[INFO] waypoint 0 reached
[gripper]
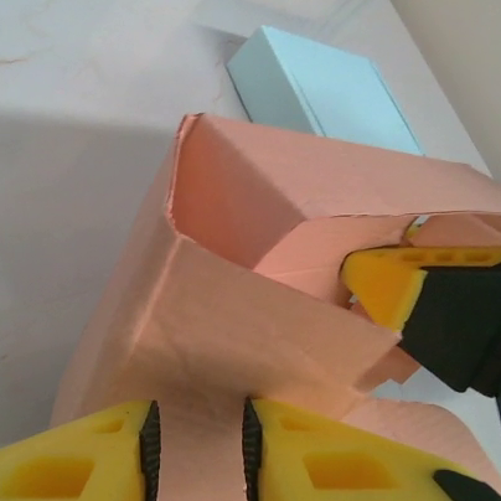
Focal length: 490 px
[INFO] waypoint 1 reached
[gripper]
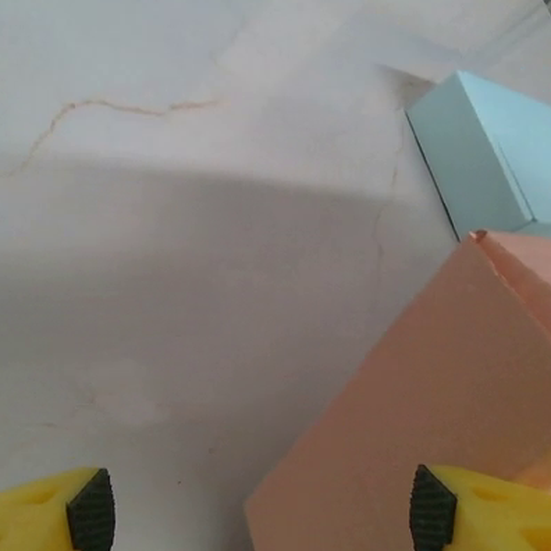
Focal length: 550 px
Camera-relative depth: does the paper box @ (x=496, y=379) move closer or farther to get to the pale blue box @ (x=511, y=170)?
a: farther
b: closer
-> a: farther
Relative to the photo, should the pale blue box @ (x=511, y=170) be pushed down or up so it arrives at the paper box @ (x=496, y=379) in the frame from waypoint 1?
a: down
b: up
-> a: down
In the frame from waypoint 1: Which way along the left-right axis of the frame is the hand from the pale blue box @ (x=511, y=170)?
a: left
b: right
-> a: left
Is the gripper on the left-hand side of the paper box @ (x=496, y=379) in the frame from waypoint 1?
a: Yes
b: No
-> a: Yes
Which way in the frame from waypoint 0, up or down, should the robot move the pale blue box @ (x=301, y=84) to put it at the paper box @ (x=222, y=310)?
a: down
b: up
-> a: down
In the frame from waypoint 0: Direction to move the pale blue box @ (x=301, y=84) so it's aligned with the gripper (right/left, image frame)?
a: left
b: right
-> a: left
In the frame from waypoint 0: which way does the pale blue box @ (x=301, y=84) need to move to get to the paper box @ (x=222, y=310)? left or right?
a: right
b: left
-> b: left
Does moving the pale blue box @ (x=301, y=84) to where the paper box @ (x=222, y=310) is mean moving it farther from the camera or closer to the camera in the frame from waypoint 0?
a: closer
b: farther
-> a: closer
